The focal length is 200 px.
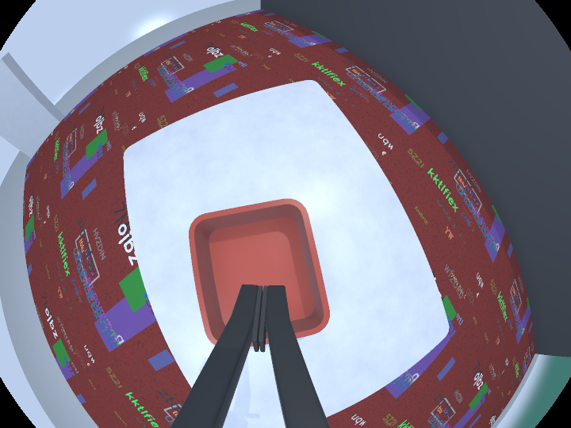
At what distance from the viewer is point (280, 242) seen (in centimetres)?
27.5

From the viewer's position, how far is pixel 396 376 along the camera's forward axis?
0.224 metres

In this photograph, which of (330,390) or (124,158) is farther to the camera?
(124,158)

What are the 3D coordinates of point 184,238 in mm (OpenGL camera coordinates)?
(-147, -36, -272)

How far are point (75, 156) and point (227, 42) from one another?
510mm

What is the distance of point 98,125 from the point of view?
1.076 ft

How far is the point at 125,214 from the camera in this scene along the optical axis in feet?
0.903

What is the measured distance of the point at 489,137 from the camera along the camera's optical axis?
0.259 meters

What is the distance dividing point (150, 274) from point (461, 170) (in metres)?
0.646

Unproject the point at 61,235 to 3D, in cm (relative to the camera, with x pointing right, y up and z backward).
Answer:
(-49.0, -4.8, -25.0)

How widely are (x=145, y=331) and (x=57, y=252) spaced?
30.1 centimetres

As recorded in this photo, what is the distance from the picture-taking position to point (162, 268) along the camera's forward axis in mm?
257

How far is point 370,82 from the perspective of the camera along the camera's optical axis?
0.390 metres

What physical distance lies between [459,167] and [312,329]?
1.514 ft

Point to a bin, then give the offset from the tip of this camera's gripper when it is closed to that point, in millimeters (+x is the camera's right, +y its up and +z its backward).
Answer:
[258,260], offset (-24, -20, -164)

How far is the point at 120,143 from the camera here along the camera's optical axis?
314mm

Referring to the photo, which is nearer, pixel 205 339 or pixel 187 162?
pixel 205 339

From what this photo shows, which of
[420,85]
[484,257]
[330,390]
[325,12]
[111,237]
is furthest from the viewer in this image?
[325,12]
